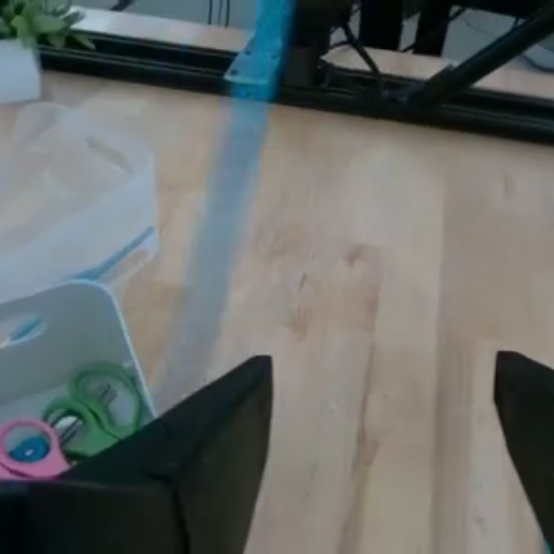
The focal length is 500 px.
Please estimate how far the green scissors lies ahead of the gripper tips along its pointing axis.
Answer:
15.5 centimetres.
Compute the up-down displacement of the green scissors from the gripper's pointing axis in the tool frame.
Answer:
Down 11.5 centimetres.
Sideways move to line up with the green scissors, please.
Answer:
Left 16.1 centimetres.
